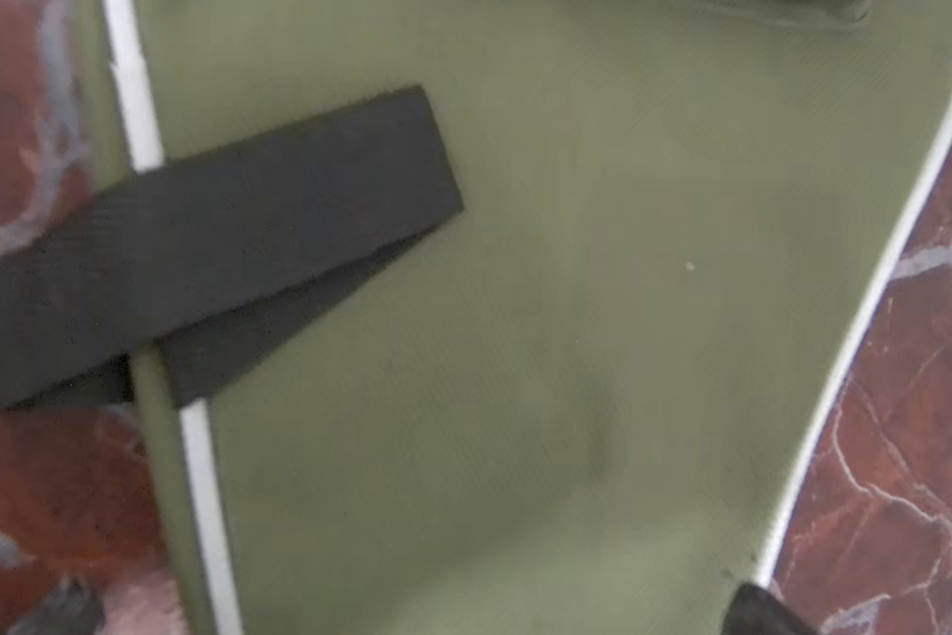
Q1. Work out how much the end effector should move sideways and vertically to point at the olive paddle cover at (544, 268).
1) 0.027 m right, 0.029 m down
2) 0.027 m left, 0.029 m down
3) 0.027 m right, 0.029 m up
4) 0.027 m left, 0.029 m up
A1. 3)

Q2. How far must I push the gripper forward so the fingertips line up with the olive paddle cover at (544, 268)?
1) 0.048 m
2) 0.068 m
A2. 1)

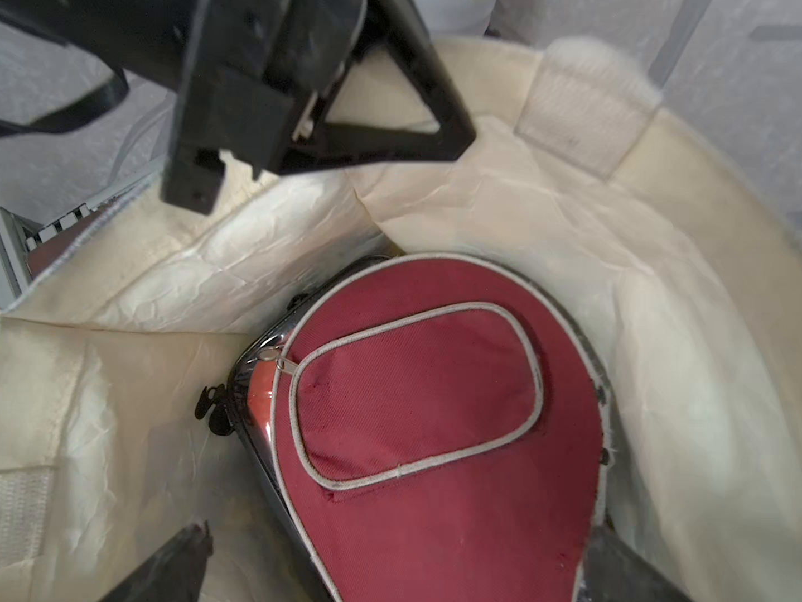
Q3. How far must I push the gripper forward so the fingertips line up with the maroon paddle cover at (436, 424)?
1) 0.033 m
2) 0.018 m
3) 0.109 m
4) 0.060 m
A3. 3)

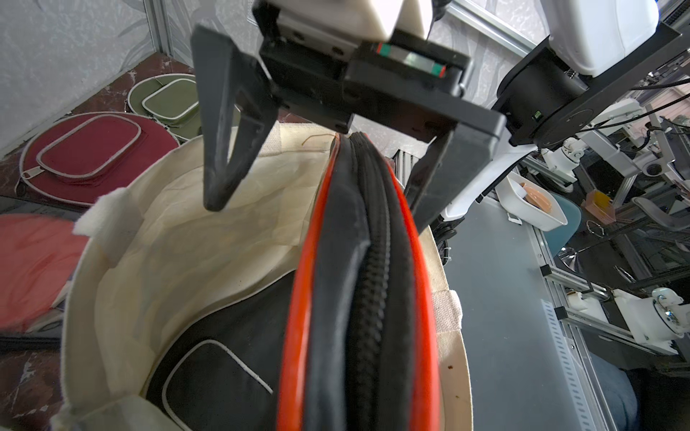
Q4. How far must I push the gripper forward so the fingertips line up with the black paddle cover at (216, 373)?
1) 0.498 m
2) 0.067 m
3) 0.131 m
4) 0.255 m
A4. 3)

